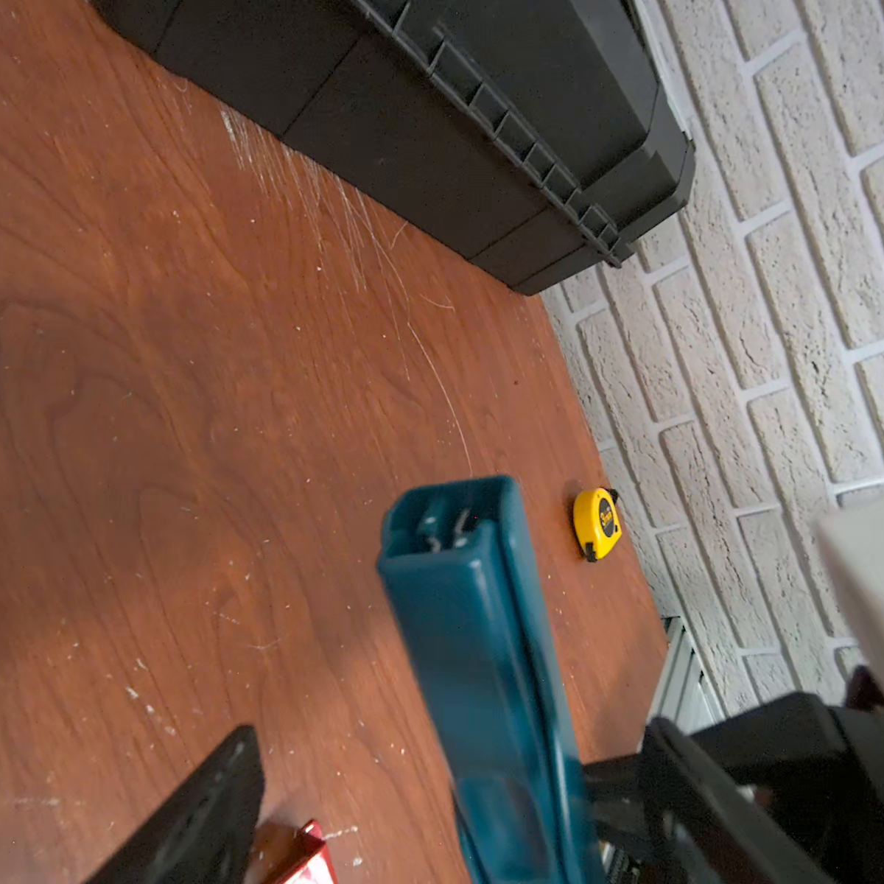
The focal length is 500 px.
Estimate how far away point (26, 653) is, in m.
0.159
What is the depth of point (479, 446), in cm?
38.5
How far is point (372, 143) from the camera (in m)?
0.311
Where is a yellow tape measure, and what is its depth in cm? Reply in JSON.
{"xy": [596, 524], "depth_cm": 45.3}
